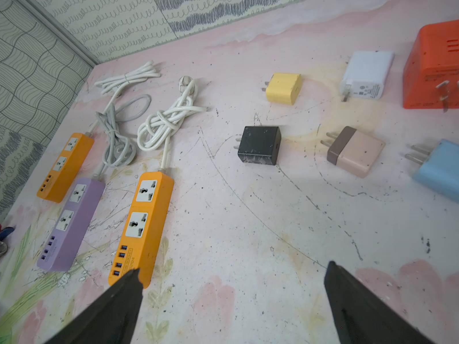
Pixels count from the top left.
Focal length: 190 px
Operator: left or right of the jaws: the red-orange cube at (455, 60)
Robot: Right
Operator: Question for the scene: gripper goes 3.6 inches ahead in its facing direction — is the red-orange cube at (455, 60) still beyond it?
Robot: Yes
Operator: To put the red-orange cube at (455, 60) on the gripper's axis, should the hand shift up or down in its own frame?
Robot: Up
